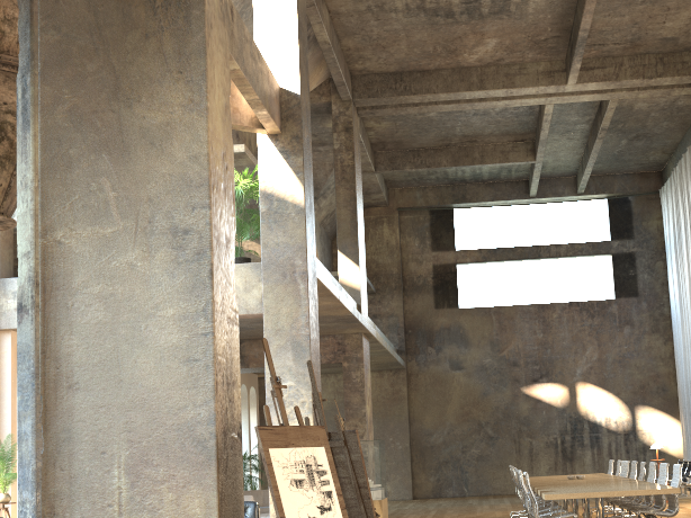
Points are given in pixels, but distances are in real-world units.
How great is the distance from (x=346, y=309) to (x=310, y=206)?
3661 millimetres

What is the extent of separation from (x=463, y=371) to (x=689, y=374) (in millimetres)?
6694

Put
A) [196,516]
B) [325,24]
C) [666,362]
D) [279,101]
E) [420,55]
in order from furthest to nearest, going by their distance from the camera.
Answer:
[666,362], [420,55], [325,24], [279,101], [196,516]

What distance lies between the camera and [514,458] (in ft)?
93.6

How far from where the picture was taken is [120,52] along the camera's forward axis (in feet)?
21.5

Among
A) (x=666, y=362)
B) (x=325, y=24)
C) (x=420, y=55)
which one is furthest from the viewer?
(x=666, y=362)

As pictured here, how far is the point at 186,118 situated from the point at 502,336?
78.1 feet

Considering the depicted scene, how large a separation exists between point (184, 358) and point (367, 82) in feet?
52.1

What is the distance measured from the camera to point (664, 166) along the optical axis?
28.8 m

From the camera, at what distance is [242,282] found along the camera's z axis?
1369 cm

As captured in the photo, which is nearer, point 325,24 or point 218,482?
point 218,482

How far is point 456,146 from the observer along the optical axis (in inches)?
1039

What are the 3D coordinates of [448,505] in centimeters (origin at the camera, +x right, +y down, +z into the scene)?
(260, 624, 2462)

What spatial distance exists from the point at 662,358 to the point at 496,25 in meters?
13.6

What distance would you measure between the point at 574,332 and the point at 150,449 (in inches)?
959

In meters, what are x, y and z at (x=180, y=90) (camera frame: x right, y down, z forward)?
(-1.03, -1.05, 6.45)

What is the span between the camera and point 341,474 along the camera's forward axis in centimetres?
794

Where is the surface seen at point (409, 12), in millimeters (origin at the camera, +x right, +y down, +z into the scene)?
(1189, -4497, 18519)

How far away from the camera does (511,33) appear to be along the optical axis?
1947cm

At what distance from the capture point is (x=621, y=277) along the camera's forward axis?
29.1m

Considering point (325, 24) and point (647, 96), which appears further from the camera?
point (647, 96)

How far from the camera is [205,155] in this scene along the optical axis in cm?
634

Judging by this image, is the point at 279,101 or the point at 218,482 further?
the point at 279,101
